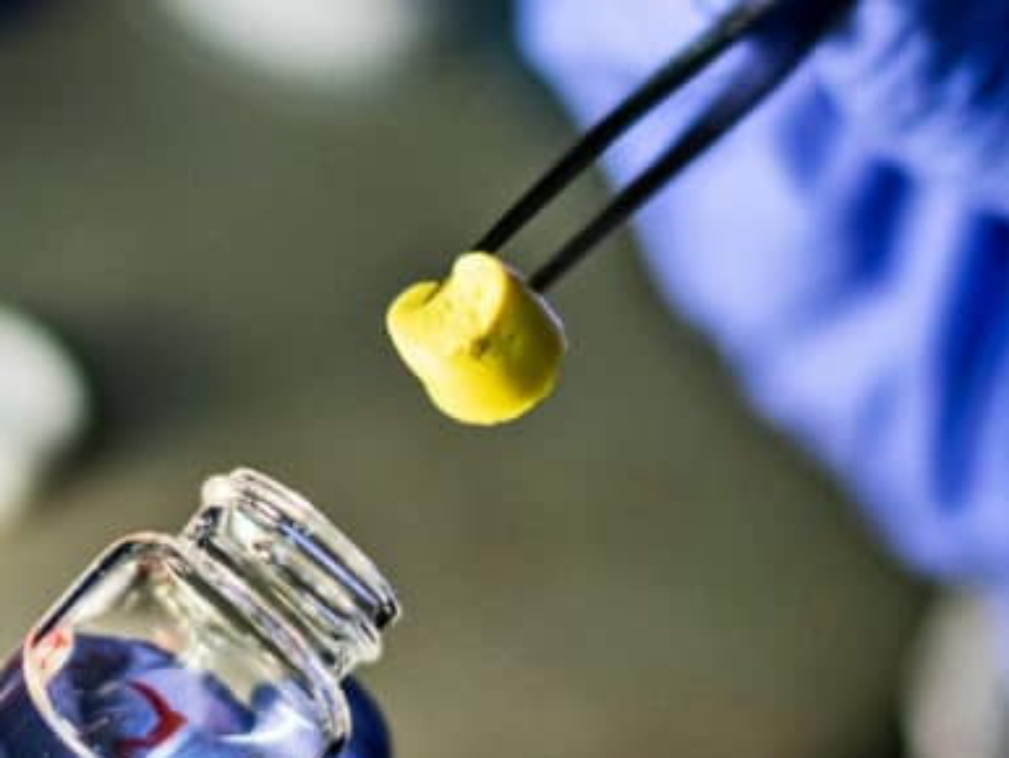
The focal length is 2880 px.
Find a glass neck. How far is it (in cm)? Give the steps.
Pixel: (296, 568)
Opposite edges: (205, 482), (377, 646)
Apparent size = √((377 − 205)² + (646 − 482)²) = 238 px
Physical size ≈ 1.8 cm
Depth = focal length × physical size / apparent size = 2880 × 1.8 / 238 = 21.8 cm
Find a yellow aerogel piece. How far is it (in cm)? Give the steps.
Pixel: (479, 341)
Opposite edges: (409, 288), (550, 390)
Apparent size = √((550 − 409)² + (390 − 288)²) = 174 px
Physical size ≈ 1.3 cm
Depth = focal length × physical size / apparent size = 2880 × 1.3 / 174 = 21.5 cm
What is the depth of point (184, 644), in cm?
23.4
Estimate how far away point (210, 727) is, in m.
0.230
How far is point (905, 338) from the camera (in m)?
0.327
